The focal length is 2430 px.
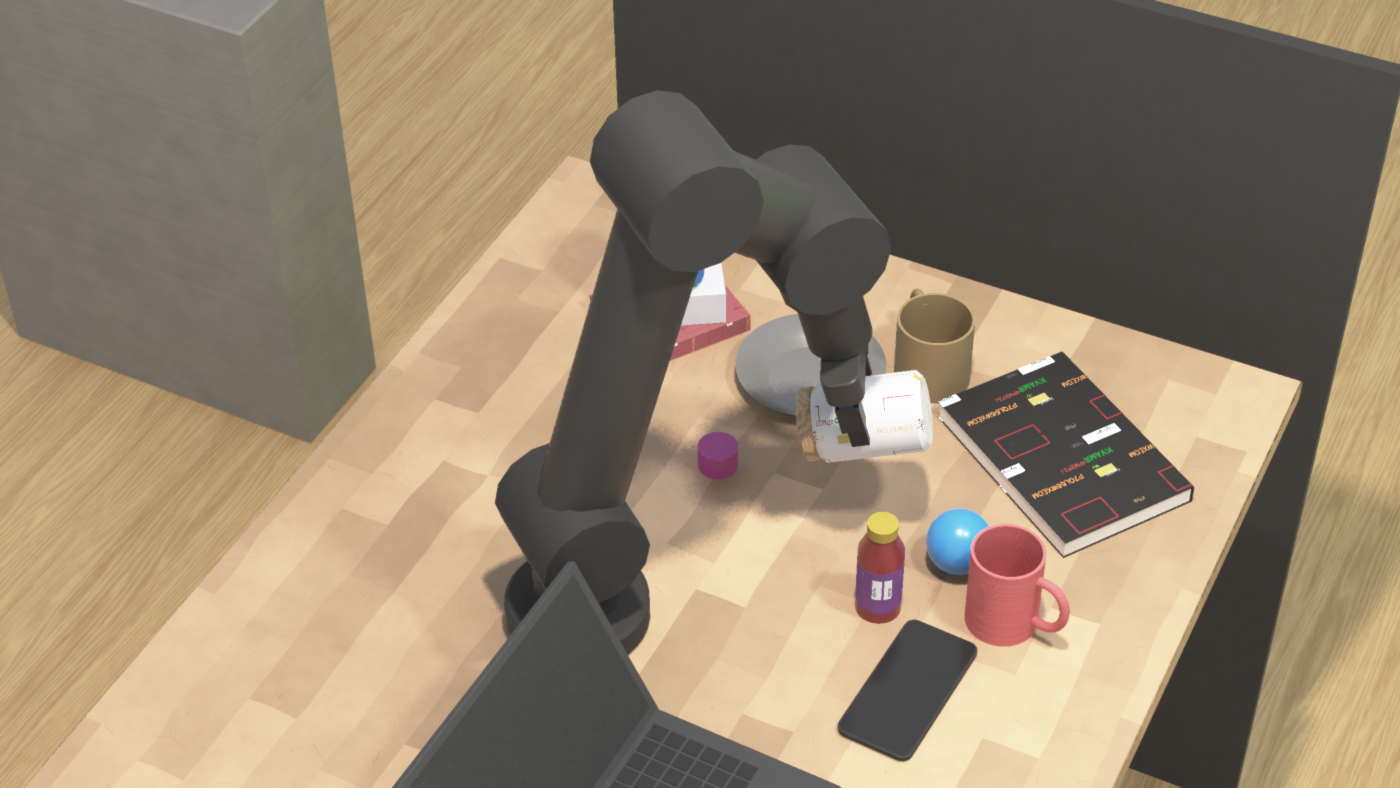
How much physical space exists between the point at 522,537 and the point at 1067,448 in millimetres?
612

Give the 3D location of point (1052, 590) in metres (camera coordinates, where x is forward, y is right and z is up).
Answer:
(2.317, 0.337, -0.188)

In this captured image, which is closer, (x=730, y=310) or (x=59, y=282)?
(x=730, y=310)

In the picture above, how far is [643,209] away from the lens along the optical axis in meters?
2.034

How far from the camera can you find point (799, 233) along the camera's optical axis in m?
2.158

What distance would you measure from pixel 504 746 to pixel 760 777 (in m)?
0.256

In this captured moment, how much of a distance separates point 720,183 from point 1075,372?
2.371 ft

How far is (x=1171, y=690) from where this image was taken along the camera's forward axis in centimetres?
328.6

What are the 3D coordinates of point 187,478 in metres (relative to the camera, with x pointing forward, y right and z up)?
(3.867, -0.817, -0.135)

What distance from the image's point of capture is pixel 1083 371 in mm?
2656

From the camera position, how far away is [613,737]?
2258 mm

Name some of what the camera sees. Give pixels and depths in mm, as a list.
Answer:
- cylinder [717,455]: 2528 mm
- book [1064,453]: 2534 mm

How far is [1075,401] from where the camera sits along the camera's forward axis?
2.590m

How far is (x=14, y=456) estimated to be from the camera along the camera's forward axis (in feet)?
12.820

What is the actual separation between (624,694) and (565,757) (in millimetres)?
98

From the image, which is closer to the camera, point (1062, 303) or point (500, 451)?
point (500, 451)

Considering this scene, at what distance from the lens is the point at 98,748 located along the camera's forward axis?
2.298m

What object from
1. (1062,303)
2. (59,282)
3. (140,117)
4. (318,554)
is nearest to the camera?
(318,554)
